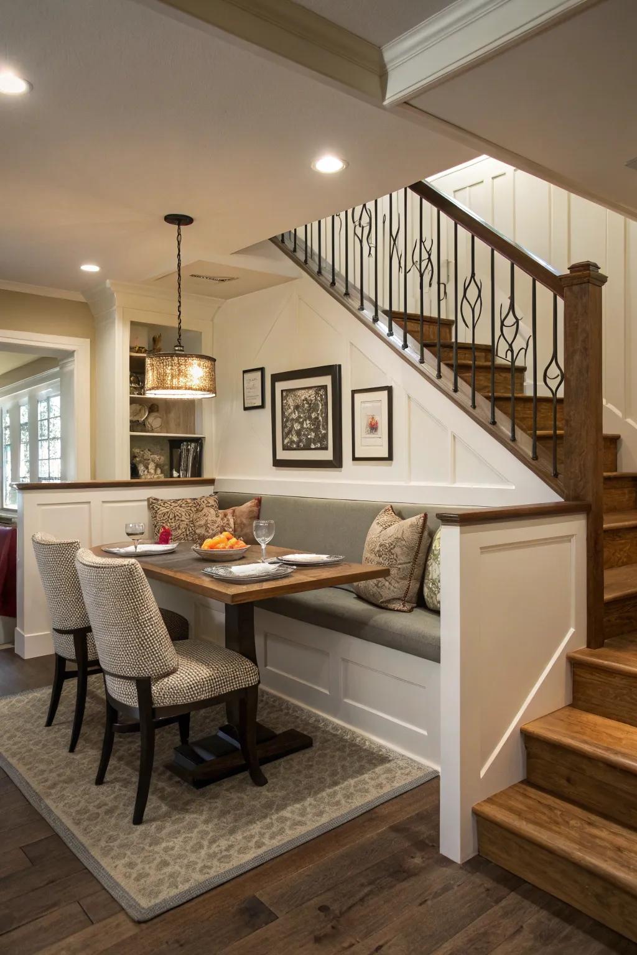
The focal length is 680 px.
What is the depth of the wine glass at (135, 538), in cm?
338.5
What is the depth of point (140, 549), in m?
3.44
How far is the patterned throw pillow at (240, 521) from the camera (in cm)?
460.9
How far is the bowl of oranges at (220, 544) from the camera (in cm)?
319.5
